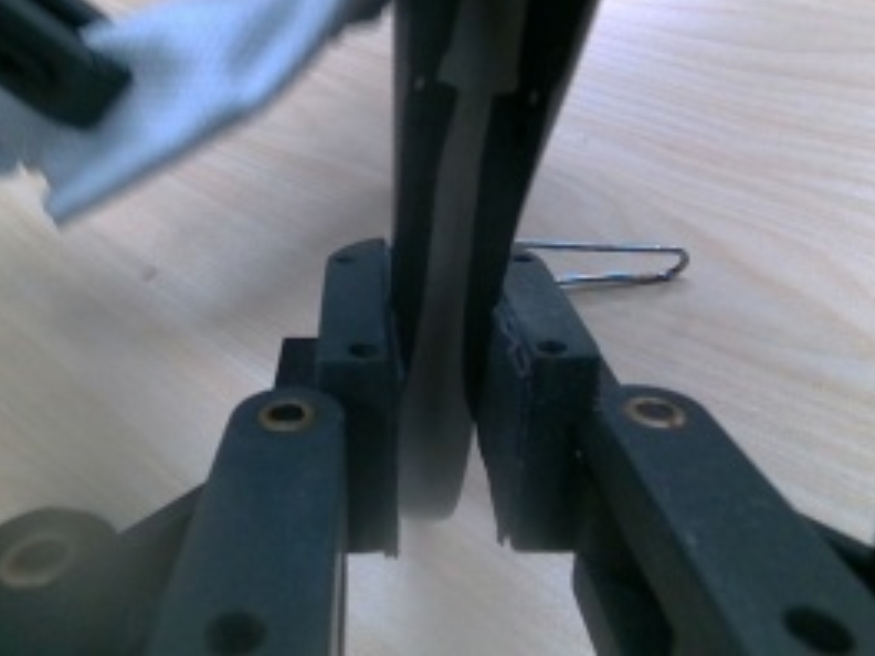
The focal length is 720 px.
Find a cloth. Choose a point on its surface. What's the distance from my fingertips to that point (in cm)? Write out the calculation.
Where the fingertips would meet: at (423, 299), depth ≈ 11.2 cm
Cloth: at (220, 48), depth ≈ 18.8 cm
Forward = object depth - fingertip depth = 18.8 - 11.2 = 7.6 cm
Right of the fingertips ≈ -4.7 cm
Down from the fingertips ≈ -6.1 cm
Straight-line distance = √(forward² + right² + down²) = √(7.6² + (-4.7)² + (-6.1)²) = 10.8 cm
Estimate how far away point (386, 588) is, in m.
0.171
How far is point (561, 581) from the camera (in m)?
0.165
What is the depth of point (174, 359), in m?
0.228
